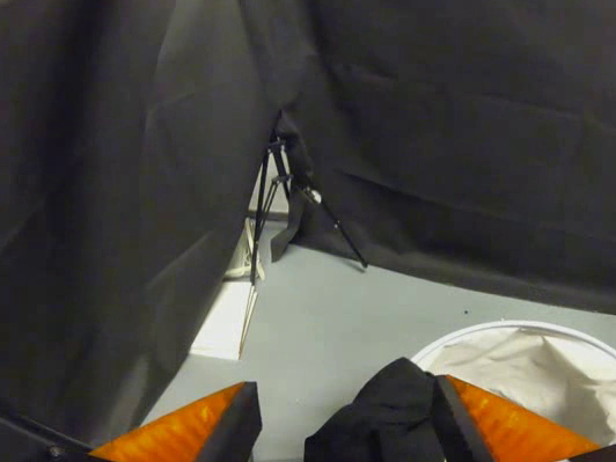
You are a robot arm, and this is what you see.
Can you tell how far the grey floor at [343, 314] is from the camera (mm)?
Answer:
approx. 963mm
Which is closer to where the photo was taken from, the surface at [338, 227] or the surface at [163, 198]?
Answer:
the surface at [163, 198]
Would you say the surface at [578, 103] or the surface at [367, 341] is farther from the camera?
Answer:
the surface at [367, 341]
Of the surface at [491, 403] and the surface at [51, 312], which sits deeper in the scene?
Answer:
the surface at [51, 312]
From this vantage point, how far off is the surface at [187, 127] (mm)?
Answer:
approx. 753mm
